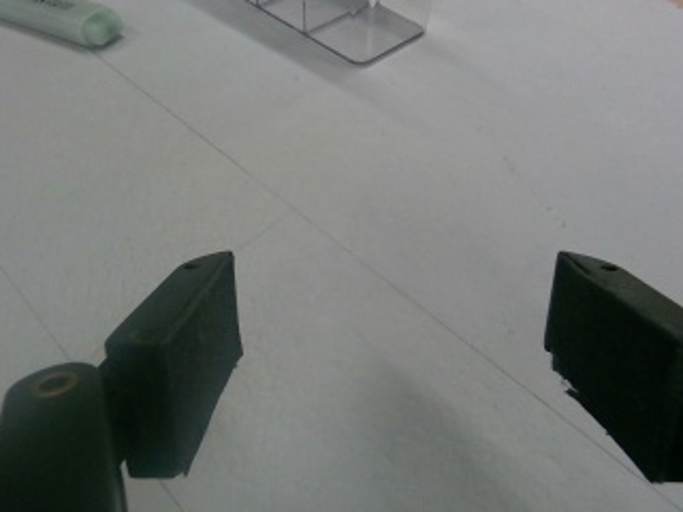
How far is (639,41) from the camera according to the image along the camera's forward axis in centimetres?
27.0

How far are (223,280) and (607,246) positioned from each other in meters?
0.16

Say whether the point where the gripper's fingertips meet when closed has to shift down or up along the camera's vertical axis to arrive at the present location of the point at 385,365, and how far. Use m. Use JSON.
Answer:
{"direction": "down", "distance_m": 0.029}

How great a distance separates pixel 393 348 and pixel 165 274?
85mm

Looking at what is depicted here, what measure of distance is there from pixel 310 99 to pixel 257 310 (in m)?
0.12

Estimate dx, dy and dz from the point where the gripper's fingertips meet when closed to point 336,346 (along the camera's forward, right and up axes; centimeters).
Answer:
(4.1, -1.3, -2.3)

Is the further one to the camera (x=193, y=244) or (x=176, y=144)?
(x=176, y=144)

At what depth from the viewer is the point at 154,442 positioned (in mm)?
70

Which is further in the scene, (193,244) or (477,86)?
(477,86)

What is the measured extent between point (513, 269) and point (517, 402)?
51mm

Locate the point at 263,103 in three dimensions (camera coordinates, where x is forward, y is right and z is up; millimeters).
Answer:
(225, -38, 74)

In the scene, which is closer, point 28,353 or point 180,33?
point 28,353

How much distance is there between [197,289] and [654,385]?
0.07 m

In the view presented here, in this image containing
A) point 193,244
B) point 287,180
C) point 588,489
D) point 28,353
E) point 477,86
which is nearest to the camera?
point 588,489

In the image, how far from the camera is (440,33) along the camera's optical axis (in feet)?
0.88

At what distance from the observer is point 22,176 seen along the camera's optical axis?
19.3 centimetres

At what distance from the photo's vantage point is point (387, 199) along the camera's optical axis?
19.1 centimetres

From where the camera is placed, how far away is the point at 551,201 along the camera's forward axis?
7.59 inches

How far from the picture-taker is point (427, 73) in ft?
0.80

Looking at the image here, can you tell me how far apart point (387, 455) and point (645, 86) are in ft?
0.78

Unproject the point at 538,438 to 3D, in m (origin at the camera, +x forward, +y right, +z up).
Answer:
(0.137, 0.059, -0.055)

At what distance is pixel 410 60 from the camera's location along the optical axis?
0.25 m

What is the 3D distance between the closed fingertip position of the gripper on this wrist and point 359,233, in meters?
0.07

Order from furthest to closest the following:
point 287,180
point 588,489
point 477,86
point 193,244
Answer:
1. point 477,86
2. point 287,180
3. point 193,244
4. point 588,489

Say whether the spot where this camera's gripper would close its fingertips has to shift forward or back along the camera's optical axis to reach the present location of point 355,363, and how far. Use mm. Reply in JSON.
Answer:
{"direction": "forward", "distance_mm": 38}

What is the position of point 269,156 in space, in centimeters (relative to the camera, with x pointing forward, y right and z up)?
(20.4, -3.1, 4.3)

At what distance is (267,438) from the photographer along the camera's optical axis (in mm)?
136
